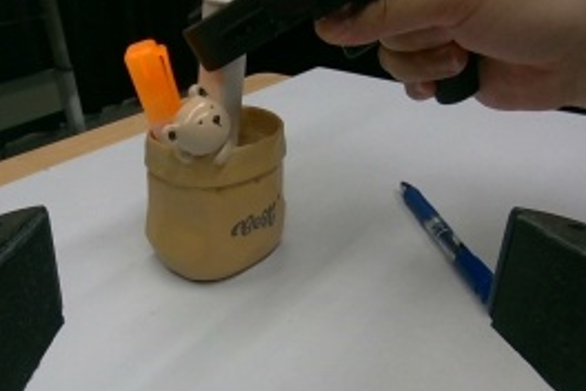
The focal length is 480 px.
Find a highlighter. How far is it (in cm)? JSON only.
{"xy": [147, 54], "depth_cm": 23.0}
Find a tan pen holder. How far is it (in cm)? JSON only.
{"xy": [214, 221], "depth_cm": 25.5}
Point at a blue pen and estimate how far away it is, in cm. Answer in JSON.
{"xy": [469, 265], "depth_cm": 26.8}
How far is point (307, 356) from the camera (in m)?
0.23
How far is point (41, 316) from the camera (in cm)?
9.0
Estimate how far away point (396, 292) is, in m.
0.27
